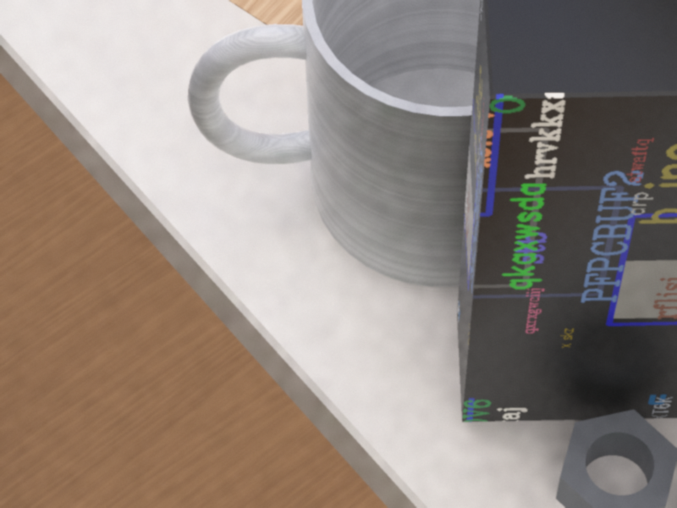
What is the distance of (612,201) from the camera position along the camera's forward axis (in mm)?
519

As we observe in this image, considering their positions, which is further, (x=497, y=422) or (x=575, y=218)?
(x=497, y=422)

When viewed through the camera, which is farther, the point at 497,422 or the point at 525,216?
the point at 497,422

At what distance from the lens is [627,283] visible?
557mm

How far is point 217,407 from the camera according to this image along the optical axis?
151.6cm

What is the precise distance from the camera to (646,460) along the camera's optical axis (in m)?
0.618

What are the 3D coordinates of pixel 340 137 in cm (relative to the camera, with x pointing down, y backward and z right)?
(-3.5, -60.8, 0.1)

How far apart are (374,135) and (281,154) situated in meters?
0.067

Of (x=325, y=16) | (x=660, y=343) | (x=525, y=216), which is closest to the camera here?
(x=525, y=216)

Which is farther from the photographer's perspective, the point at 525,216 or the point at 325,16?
the point at 325,16

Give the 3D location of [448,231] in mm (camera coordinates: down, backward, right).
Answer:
(-7, -627, 34)

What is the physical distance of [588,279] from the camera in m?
0.555

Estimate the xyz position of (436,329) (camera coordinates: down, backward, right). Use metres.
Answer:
(0.024, -0.651, 0.031)

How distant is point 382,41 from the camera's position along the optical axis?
26.50 inches

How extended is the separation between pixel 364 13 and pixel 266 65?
0.200 ft

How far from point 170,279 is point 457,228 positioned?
3.147 feet

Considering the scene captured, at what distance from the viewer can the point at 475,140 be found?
53.9cm

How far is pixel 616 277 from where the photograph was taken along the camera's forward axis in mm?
554

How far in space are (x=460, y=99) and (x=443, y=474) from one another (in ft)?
0.443

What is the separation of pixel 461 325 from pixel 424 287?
38 mm

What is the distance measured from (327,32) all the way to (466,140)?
0.077 meters

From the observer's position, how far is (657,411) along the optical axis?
62.9cm

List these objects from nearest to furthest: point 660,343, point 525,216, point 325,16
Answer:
point 525,216 < point 660,343 < point 325,16
